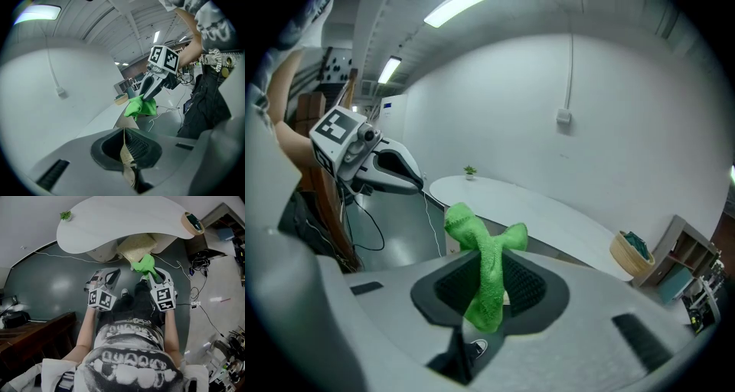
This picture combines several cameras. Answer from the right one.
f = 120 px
**Question:** Can you tell if the green cloth located at [486, 263] is closer to the camera than the spot at [398, 209]?
(A) Yes
(B) No
**Answer:** A

**Question:** Need the closer of the spot at [542, 141] and the spot at [398, 176] to the camera.
(A) the spot at [398, 176]
(B) the spot at [542, 141]
**Answer:** A

**Question:** How far into the scene is the spot at [522, 177], counting from the camera?
(A) 88.9 centimetres
(B) 31.7 centimetres
(C) 53.1 centimetres
(D) 148.9 centimetres
**Answer:** A

**Question:** How far back from the lens is the spot at [493, 94]?
(A) 58.6 centimetres
(B) 84.8 centimetres
**Answer:** B

**Question:** i need the depth for the spot at [454, 171]
(A) 49.5 centimetres
(B) 80.5 centimetres
(C) 130.8 centimetres
**Answer:** C

